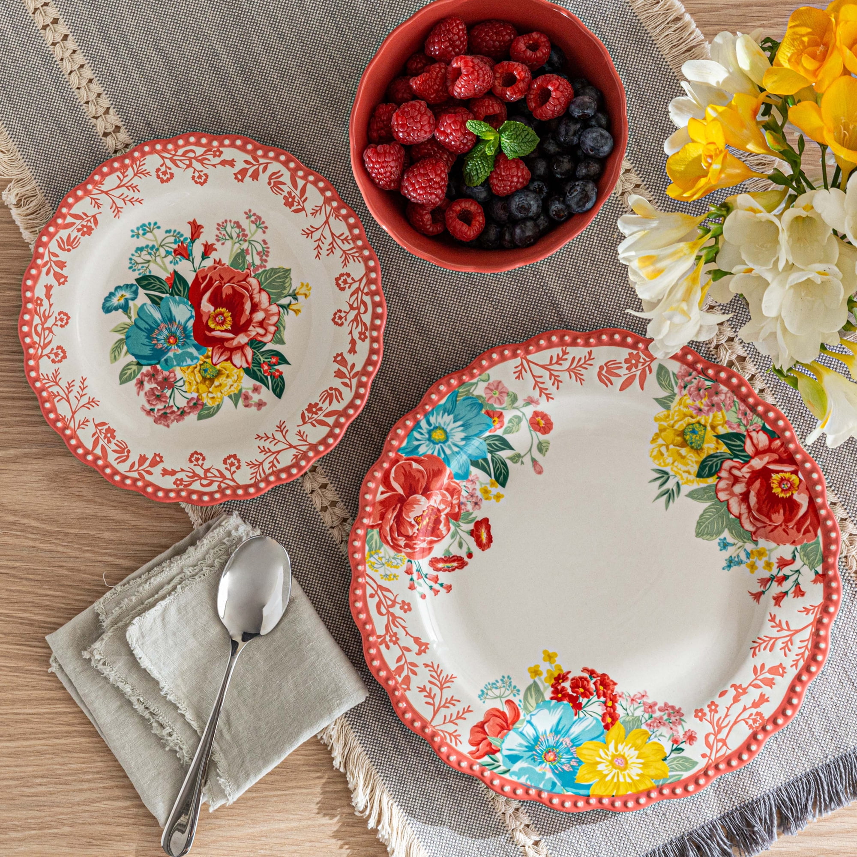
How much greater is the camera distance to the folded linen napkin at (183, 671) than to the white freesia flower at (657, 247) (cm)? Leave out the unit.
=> 18.8
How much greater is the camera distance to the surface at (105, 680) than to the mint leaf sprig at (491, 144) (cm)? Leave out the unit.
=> 8.7
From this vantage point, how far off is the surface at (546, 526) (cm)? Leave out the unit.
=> 64.0
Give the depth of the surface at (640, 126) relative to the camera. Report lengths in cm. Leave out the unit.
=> 63.7
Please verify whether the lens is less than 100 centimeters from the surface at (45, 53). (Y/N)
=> Y
